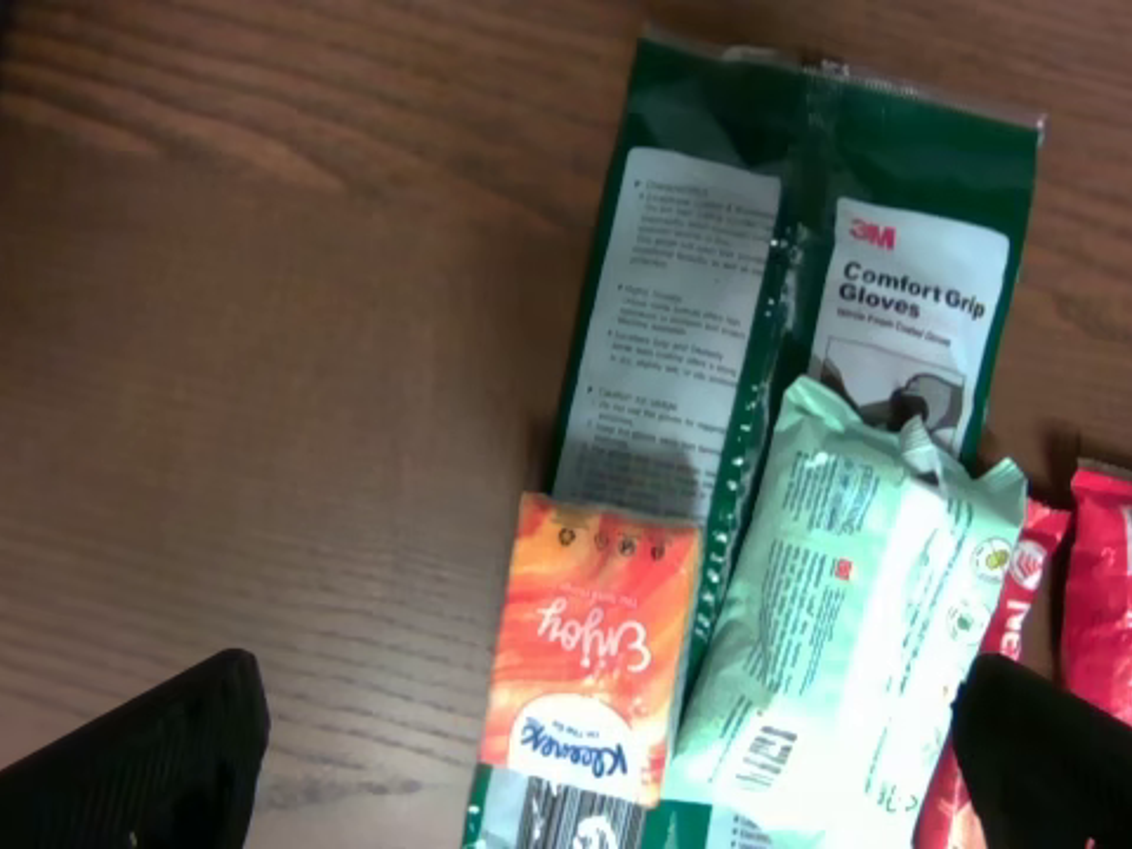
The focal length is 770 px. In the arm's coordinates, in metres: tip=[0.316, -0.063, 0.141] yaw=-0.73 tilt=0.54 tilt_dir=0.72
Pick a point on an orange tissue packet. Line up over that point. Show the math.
Orange tissue packet: pixel (586, 687)
Going straight down, the gripper lands at: (571, 585)
Gap right in the picture: about 0.005 m
Gap up in the picture: about -0.026 m
Picture right, in the arm's axes = (cos(yaw), sin(yaw)) = (cos(-0.73), sin(-0.73)) = (0.745, -0.667)
Picture up, in the arm's axes = (-sin(yaw), cos(yaw)) = (0.667, 0.745)
Move = gap right * picture right + gap up * picture up = 0.005 * (0.745, -0.667) + (-0.026) * (0.667, 0.745) = (-0.014, -0.023) m
Goal = tip + move = (0.316, -0.063) + (-0.014, -0.023) = (0.302, -0.086) m
Length of the move = sqrt((-0.014)^2 + (-0.023)^2) = 0.027 m
Lined up before the move (within 0.02 m)? 0.027 >= 0.02, so no
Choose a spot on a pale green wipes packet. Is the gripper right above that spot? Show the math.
Pale green wipes packet: pixel (878, 541)
Going straight down, the gripper lands at: (571, 585)
Gap right in the picture: about 0.086 m
Gap up in the picture: about 0.012 m
Picture right, in the arm's axes = (cos(yaw), sin(yaw)) = (cos(-0.73), sin(-0.73)) = (0.745, -0.667)
Picture up, in the arm's axes = (-sin(yaw), cos(yaw)) = (0.667, 0.745)
Move = gap right * picture right + gap up * picture up = 0.086 * (0.745, -0.667) + 0.012 * (0.667, 0.745) = (0.072, -0.048) m
Goal = tip + move = (0.316, -0.063) + (0.072, -0.048) = (0.388, -0.111) m
Length of the move = sqrt(0.072^2 + (-0.048)^2) = 0.087 m
Lined up (within 0.02 m)? 0.087 >= 0.02, so no
